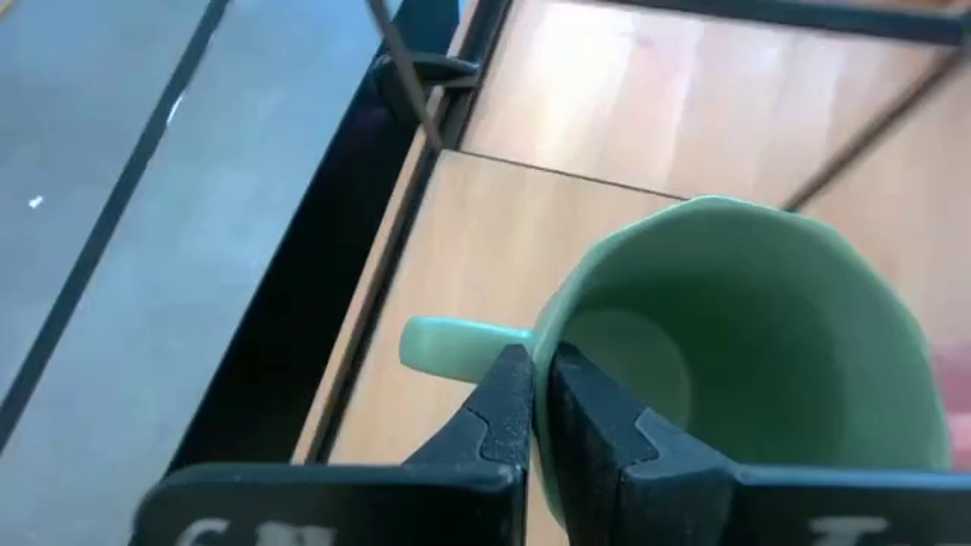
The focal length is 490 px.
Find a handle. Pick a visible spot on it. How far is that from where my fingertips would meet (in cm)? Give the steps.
Where the fingertips would meet: at (535, 363), depth ≈ 11.0 cm
Handle: at (448, 348), depth ≈ 11.0 cm
Ahead = object depth - fingertip depth = 11.0 - 11.0 = 0.0 cm
Right of the fingertips ≈ -1.9 cm
Down from the fingertips ≈ -0.3 cm
Distance = √(ahead² + right² + down²) = √(0.0² + (-1.9)² + (-0.3)²) = 1.9 cm
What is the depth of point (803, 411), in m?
0.13
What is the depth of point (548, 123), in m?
0.35
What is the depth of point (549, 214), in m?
0.28
